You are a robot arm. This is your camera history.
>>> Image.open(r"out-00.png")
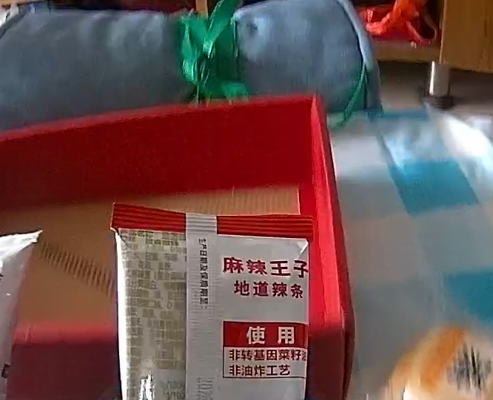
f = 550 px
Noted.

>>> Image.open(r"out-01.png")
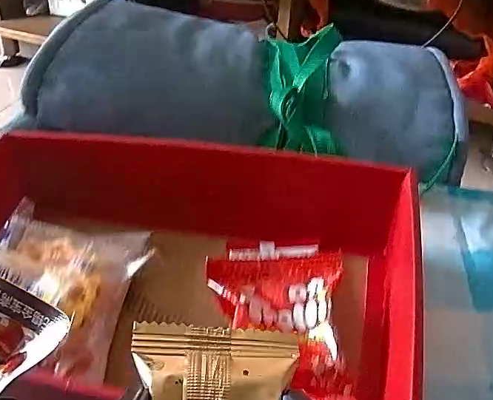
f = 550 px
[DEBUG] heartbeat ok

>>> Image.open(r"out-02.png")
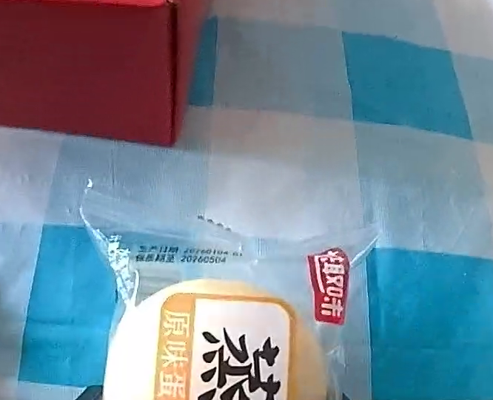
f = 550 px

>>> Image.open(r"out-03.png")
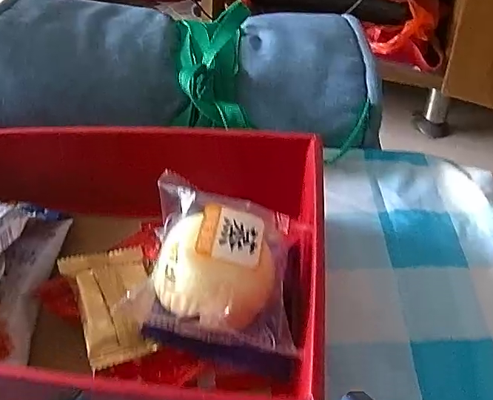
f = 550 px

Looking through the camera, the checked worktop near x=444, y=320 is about 0.317 m away.
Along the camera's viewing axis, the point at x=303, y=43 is 0.462 m out.
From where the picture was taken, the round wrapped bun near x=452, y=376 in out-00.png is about 0.223 m away.
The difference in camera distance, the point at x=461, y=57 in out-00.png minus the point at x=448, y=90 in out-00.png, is -0.144 m.
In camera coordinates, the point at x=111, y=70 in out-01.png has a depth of 0.400 m.
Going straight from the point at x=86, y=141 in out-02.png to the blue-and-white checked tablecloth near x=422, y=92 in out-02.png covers 0.144 m.
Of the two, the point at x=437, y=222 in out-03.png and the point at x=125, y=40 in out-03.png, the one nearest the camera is the point at x=437, y=222 in out-03.png.
